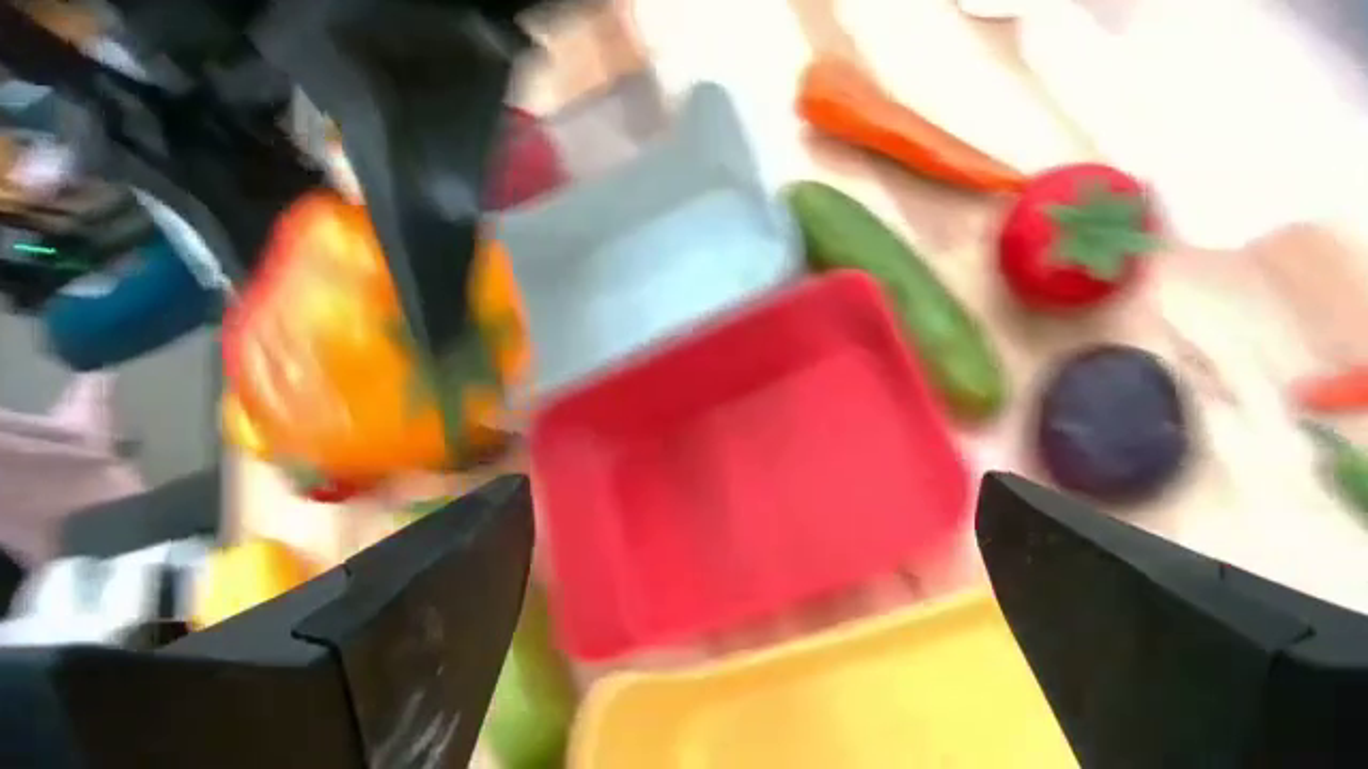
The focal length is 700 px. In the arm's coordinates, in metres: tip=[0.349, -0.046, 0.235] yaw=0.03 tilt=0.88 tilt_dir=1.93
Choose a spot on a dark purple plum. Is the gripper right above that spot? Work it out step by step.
Dark purple plum: pixel (1114, 441)
Going straight down, the gripper lands at: (900, 642)
Error right in the image ≈ 0.089 m
Error up in the image ≈ 0.065 m
Image right, in the arm's axes = (cos(yaw), sin(yaw)) = (cos(0.03), sin(0.03)) = (1.000, 0.030)
Image up, in the arm's axes = (-sin(yaw), cos(yaw)) = (-0.030, 1.000)
Move = error right × image right + error up × image up = 0.089 × (1.000, 0.030) + 0.065 × (-0.030, 1.000) = (0.087, 0.068) m
New position = tip + move = (0.349, -0.046) + (0.087, 0.068) = (0.436, 0.022) m
Distance to move = √(0.087² + 0.068²) = 0.110 m
Lined up (within 0.02 m)? 0.110 ≥ 0.02, so no
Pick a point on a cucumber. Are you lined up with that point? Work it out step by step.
Cucumber: pixel (847, 238)
Going straight down, the gripper lands at: (900, 642)
Error right in the image ≈ 0.000 m
Error up in the image ≈ 0.189 m
Image right, in the arm's axes = (cos(yaw), sin(yaw)) = (cos(0.03), sin(0.03)) = (1.000, 0.030)
Image up, in the arm's axes = (-sin(yaw), cos(yaw)) = (-0.030, 1.000)
Move = error right × image right + error up × image up = 0.000 × (1.000, 0.030) + 0.189 × (-0.030, 1.000) = (-0.006, 0.189) m
New position = tip + move = (0.349, -0.046) + (-0.006, 0.189) = (0.343, 0.143) m
Distance to move = √((-0.006)² + 0.189²) = 0.189 m
Lined up (within 0.02 m)? 0.189 ≥ 0.02, so no
